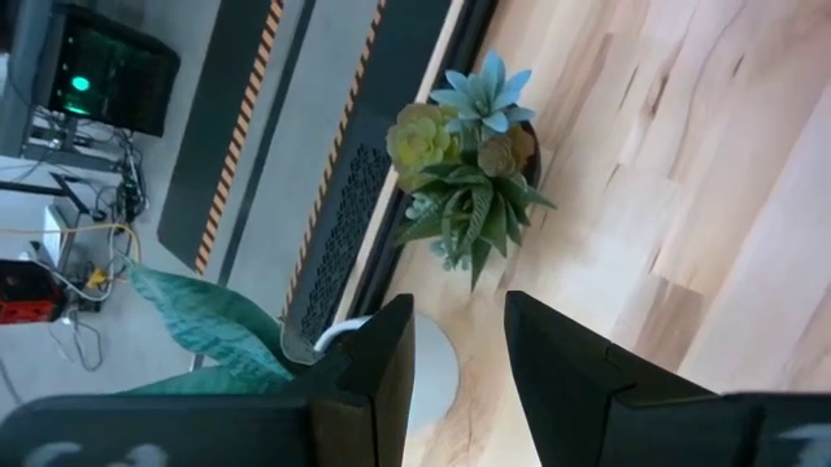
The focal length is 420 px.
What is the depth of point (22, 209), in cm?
273.4
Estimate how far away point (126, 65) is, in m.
2.117
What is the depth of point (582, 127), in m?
0.305
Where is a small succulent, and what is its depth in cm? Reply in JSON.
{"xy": [483, 96], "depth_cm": 25.2}
